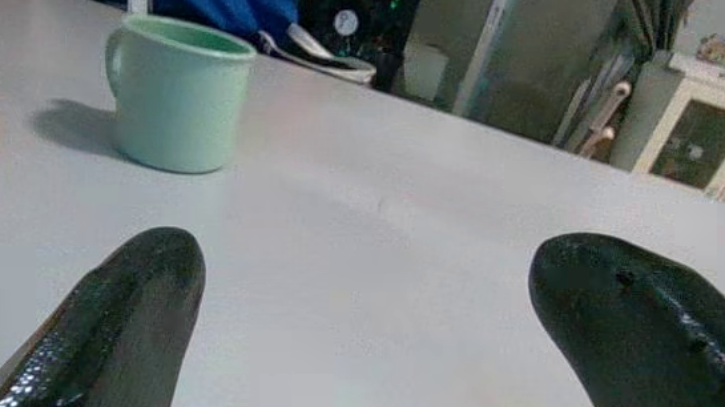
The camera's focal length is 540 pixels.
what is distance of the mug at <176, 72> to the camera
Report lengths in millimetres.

Looks like 307 mm.

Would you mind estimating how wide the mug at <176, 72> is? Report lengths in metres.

Maybe 0.084 m.

